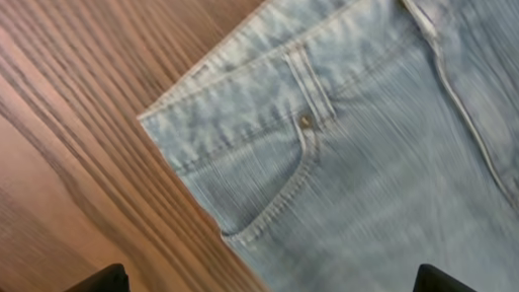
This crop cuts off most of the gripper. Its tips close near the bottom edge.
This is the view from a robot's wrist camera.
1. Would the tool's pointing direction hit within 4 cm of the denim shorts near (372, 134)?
no
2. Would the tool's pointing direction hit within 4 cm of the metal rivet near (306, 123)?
yes
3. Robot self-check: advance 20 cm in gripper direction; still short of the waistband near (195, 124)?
no
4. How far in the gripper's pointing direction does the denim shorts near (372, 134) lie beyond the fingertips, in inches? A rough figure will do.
5 in
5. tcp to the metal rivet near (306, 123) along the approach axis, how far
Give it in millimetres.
129 mm
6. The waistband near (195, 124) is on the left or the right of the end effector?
left
